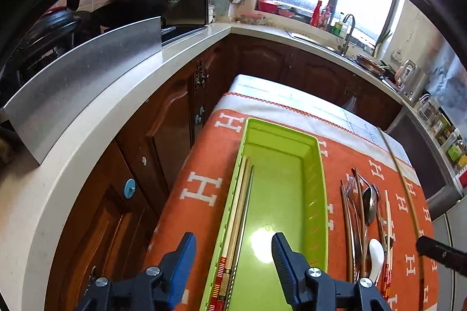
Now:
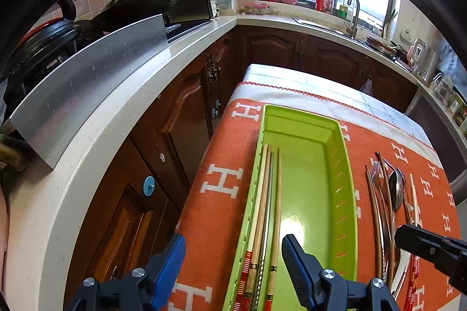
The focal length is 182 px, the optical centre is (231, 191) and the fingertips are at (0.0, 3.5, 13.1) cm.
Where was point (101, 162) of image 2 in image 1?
[88, 162]
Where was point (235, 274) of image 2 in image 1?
[210, 278]
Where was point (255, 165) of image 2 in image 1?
[234, 176]
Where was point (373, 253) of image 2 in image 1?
[344, 263]
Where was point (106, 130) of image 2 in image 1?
[96, 128]
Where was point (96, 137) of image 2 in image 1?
[86, 134]
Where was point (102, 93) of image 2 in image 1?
[94, 91]
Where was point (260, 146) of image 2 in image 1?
[239, 157]
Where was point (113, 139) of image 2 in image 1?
[101, 139]
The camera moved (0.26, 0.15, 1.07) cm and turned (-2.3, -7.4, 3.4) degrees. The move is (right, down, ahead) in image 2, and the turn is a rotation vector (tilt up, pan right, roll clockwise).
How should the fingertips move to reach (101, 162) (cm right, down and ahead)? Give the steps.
Same point in image 1: (88, 162)
Lens distortion: too large to triangulate
Depth by eye ≈ 15.8 cm
Right of the camera ≈ -14.1 cm
Down from the camera ≈ -3.2 cm
From the fingertips = (right, down, depth) − fingertips = (-14.1, -3.2, 15.8) − (0.0, 3.5, 13.1) = (-14.1, -6.7, 2.7) cm
Between the fingers? no
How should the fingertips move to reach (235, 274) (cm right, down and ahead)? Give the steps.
Same point in image 1: (210, 278)
Lens distortion: small
Without the rotation = (210, 278) rotated by (2.3, 7.4, -3.4) degrees = (239, 269)
Shift in y = 269 − 274 = -5 px, too small to triangulate
Depth by eye ≈ 13.6 cm
Right of the camera ≈ 0.3 cm
Down from the camera ≈ 6.7 cm
From the fingertips = (right, down, depth) − fingertips = (0.3, 6.7, 13.6) − (0.0, 3.5, 13.1) = (0.3, 3.2, 0.5) cm
Between the fingers? no
